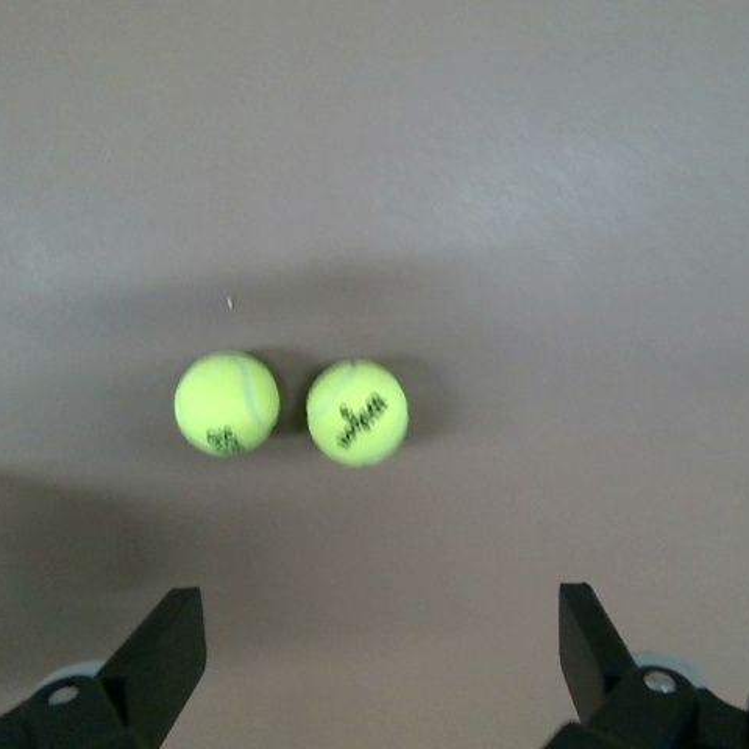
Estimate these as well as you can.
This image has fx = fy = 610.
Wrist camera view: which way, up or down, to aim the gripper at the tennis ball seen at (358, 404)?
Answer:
up
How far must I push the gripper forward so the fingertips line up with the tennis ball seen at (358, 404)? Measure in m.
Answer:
about 0.219 meters
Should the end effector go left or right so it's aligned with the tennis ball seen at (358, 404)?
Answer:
left
